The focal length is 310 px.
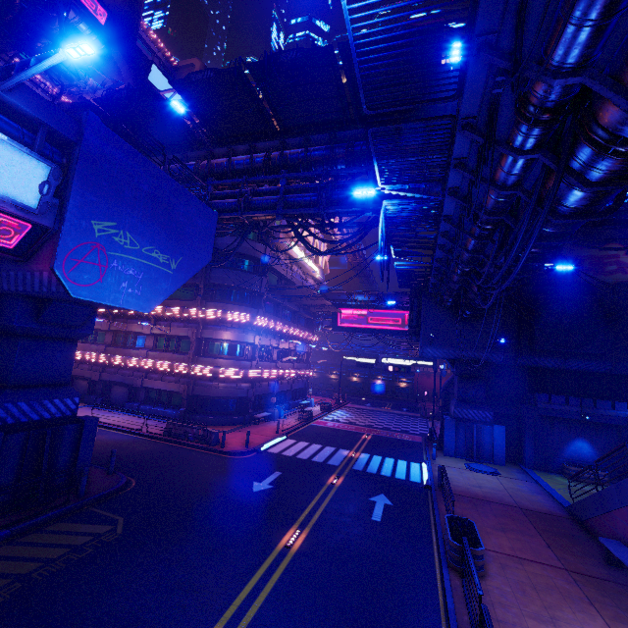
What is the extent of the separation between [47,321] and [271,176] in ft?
42.2

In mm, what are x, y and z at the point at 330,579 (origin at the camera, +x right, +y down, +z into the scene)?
(476, 7799, 9227)

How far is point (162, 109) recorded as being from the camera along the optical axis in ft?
57.6

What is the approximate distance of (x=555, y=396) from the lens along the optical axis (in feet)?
72.3

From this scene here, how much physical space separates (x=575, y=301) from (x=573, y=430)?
29.8 feet

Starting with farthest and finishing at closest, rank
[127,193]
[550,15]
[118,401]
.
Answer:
1. [118,401]
2. [127,193]
3. [550,15]

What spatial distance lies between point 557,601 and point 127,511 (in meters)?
14.3

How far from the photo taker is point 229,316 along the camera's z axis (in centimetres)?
2612

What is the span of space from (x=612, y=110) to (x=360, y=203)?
38.9 feet

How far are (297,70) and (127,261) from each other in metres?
11.4

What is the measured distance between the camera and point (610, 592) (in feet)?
31.5

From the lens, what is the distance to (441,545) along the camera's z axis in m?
11.3

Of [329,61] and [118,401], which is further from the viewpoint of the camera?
[118,401]

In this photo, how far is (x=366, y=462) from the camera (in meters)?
20.5

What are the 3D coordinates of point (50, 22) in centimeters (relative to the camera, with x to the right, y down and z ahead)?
(-1352, -1498, 1611)

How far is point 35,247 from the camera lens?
995 cm

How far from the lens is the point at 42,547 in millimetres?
9398

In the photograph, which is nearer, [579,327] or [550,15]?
[550,15]

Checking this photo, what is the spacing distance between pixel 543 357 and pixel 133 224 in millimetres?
27577

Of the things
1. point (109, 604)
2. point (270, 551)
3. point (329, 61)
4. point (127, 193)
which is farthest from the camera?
point (329, 61)

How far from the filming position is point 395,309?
4519 centimetres

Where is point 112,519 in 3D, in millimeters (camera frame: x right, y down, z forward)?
(-7184, 7324, 11188)

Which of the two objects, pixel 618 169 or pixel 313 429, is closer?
pixel 618 169
